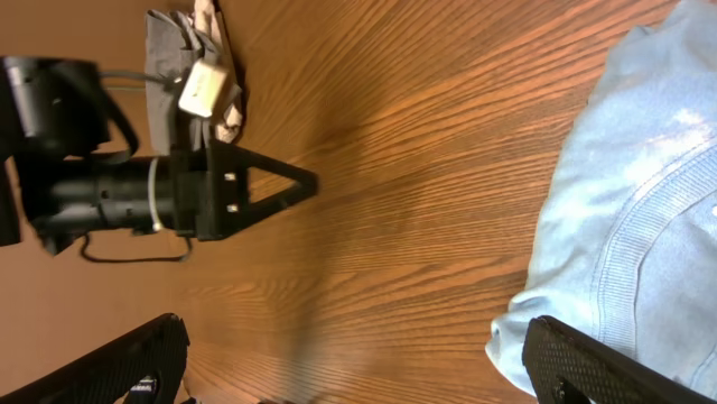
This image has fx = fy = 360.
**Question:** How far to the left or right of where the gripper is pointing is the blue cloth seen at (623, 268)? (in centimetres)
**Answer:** 14.8 centimetres right or so.

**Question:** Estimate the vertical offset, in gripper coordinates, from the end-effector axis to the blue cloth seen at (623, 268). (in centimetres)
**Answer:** Move 4.6 centimetres down.

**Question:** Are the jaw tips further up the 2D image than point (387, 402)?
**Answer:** Yes.

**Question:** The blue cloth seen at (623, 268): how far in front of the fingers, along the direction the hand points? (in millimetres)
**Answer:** Still 95 millimetres.

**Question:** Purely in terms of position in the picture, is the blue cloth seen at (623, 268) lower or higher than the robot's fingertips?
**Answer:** The blue cloth seen at (623, 268) is higher in the picture.

